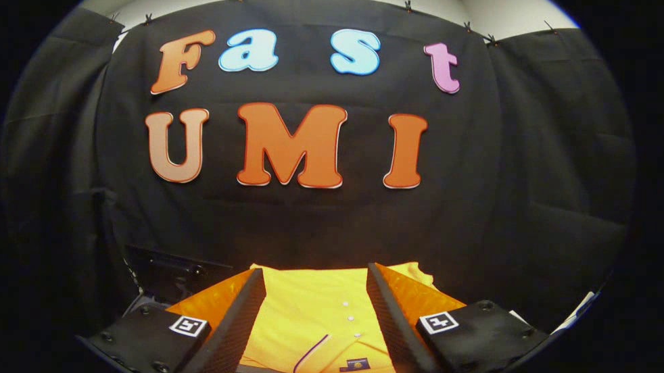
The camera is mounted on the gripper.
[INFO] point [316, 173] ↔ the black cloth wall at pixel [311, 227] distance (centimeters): 23
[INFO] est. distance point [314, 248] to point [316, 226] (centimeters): 10
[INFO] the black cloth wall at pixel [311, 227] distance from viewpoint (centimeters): 80
